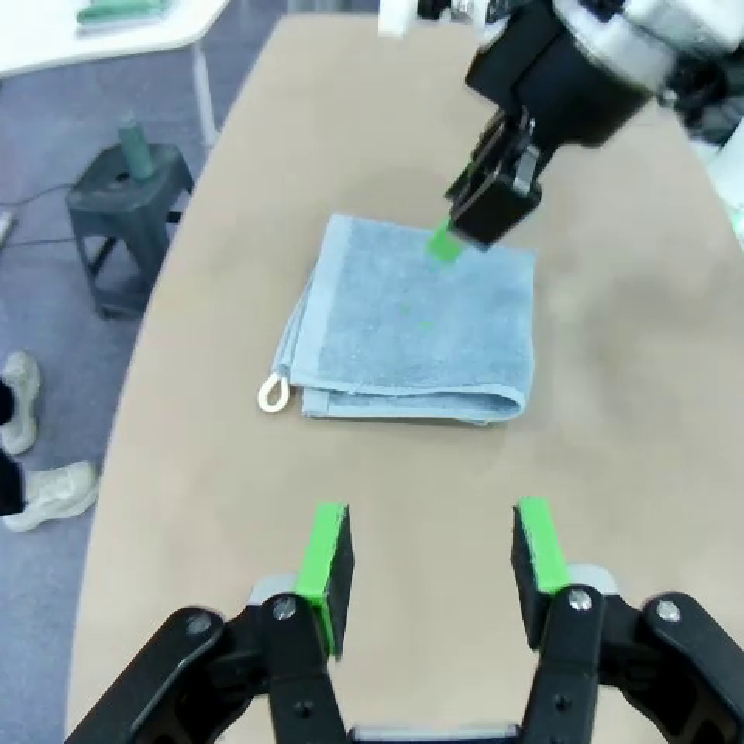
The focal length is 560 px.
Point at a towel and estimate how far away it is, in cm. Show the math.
Pixel: (397, 332)
Endpoints: (295, 310), (532, 352)
Apparent span = sqrt((532 - 295)**2 + (352 - 310)**2) = 241 px
Physical span ~ 19.4 cm
Depth = focal length * physical span / apparent span = 560 * 19.4 / 241 = 45.1 cm
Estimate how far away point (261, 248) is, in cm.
48.2
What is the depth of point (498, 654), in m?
0.332
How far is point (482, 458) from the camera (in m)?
0.402
